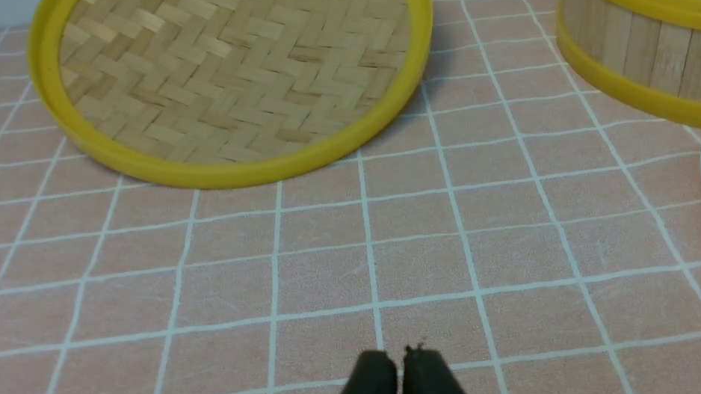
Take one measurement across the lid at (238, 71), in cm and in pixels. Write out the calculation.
Real size ~ 24.0 cm
Opposite edges: (30, 71), (423, 71)
Size in the image = 423 - 30 = 393 px
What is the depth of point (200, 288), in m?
0.331
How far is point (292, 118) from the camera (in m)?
0.425
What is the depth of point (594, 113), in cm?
41.6
